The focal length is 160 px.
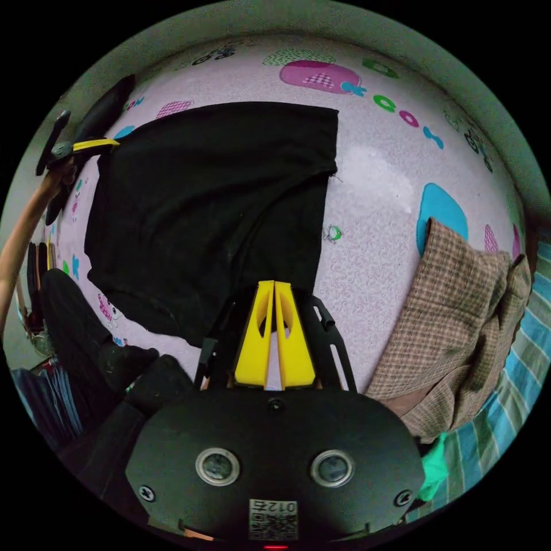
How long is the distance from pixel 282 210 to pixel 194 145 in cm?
15.3

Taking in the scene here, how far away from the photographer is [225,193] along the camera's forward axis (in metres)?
0.170

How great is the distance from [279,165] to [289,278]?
13.5cm

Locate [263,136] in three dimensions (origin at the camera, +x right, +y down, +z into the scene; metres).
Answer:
(-0.014, -0.175, 0.149)

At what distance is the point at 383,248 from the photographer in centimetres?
16.5

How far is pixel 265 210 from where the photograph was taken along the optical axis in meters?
0.171

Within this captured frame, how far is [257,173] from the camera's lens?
0.162 meters

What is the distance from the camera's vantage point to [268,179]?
0.538 ft

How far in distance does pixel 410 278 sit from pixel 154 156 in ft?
1.338

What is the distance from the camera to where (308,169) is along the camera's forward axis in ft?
0.522

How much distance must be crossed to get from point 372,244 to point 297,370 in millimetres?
169

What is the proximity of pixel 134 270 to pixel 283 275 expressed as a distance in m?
0.240

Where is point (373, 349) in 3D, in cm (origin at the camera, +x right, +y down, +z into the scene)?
(13.5, 9.5, 18.5)

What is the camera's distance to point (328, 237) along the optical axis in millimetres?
172

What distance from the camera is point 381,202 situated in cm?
15.7

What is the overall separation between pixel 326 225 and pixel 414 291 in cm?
13.9

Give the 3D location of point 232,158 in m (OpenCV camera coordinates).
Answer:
(-0.052, -0.149, 0.159)

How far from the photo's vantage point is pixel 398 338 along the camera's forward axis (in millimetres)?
172
